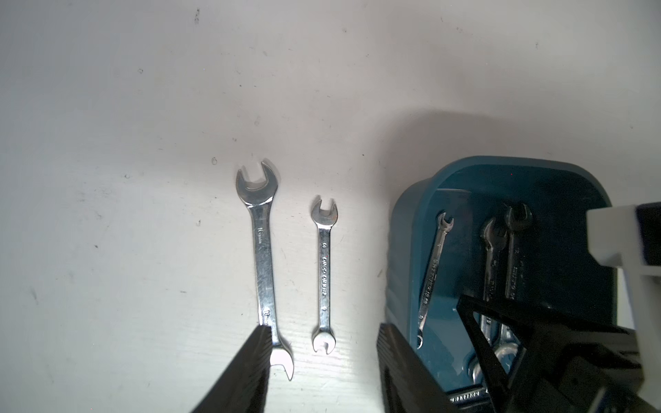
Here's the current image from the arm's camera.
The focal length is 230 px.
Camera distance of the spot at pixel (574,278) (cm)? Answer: Depth: 19.5 cm.
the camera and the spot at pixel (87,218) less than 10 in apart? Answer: Yep
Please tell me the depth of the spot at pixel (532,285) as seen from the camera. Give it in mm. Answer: It's roughly 225 mm from the lens.
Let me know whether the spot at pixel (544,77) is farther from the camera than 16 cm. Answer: Yep
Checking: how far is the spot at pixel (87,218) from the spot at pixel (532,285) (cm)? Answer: Just about 38.9 cm.
